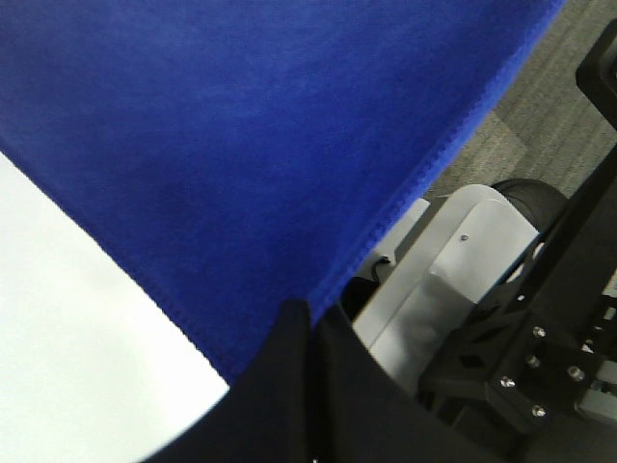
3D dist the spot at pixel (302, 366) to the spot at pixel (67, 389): 29 cm
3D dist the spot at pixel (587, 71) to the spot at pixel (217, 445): 45 cm
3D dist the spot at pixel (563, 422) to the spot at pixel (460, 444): 40 cm
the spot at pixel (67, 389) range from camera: 31 cm
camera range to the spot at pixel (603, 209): 46 cm
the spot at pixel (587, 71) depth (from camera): 41 cm
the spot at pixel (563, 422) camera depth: 38 cm
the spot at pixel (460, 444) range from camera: 6 cm
